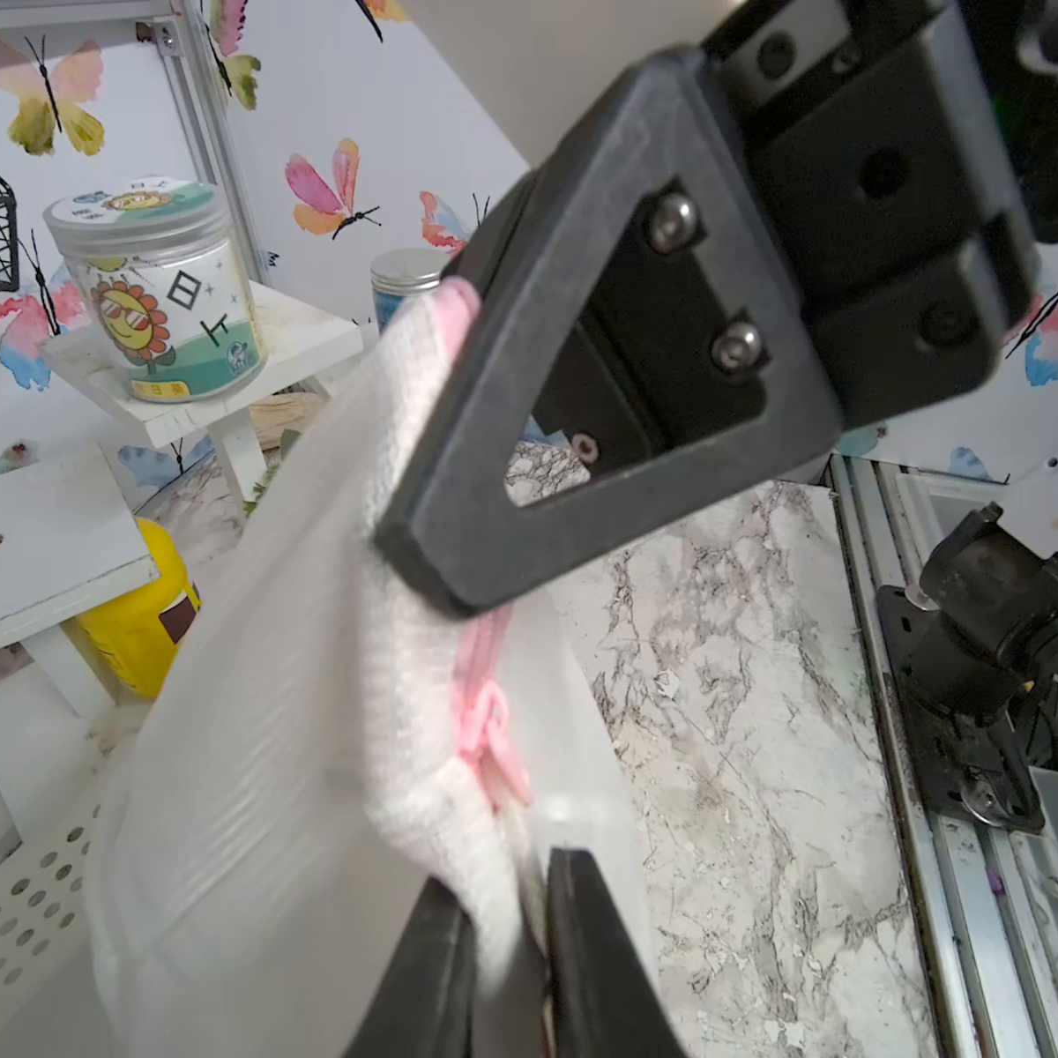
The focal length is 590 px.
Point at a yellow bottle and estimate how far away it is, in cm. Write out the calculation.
Pixel: (135, 629)
Opposite edges: (110, 667), (179, 554)
Size in pixels = sqrt((179 - 110)**2 + (667 - 554)**2) = 132 px
Real size ~ 8.9 cm
Distance from the camera = focal length * real size / size in pixels = 590 * 8.9 / 132 = 39.8 cm
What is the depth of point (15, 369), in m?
0.53
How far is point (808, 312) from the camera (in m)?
0.10
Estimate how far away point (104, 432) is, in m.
0.61
